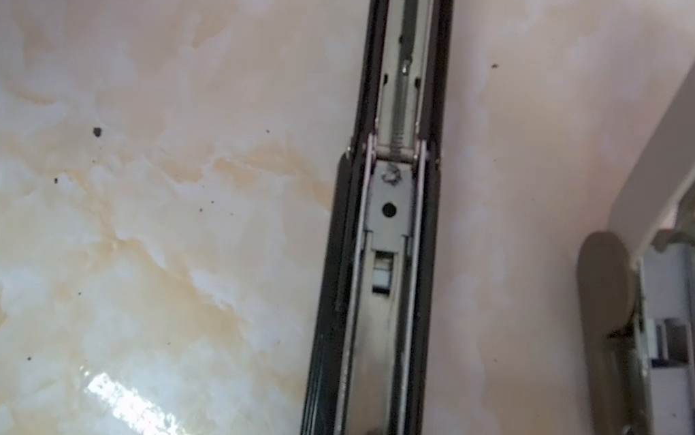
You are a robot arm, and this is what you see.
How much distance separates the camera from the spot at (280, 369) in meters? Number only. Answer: 0.139
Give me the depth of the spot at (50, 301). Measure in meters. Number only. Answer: 0.144
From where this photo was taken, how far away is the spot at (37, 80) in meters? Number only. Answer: 0.157
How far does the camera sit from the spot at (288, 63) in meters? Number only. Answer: 0.155
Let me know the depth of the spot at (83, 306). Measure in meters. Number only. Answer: 0.144
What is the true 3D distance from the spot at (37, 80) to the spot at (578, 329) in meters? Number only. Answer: 0.192
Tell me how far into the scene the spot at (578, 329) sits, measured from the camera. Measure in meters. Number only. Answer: 0.138
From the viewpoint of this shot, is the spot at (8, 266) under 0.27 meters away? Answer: Yes.
